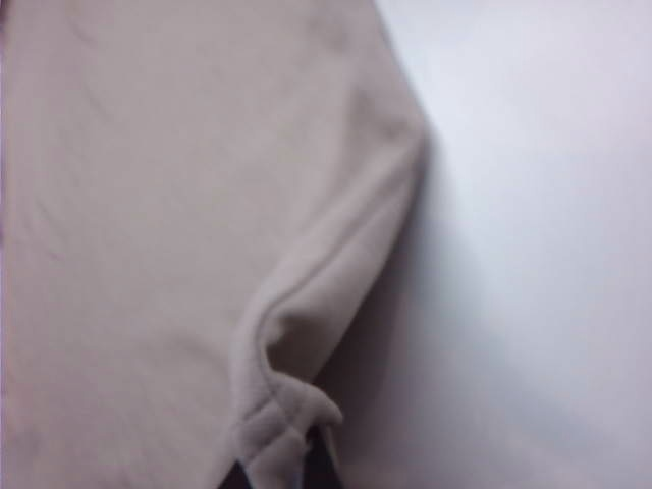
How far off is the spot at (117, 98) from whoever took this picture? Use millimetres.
I'd estimate 294mm.

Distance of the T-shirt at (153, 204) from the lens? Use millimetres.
Estimated at 251mm.

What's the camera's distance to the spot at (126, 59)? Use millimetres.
Maybe 287mm.

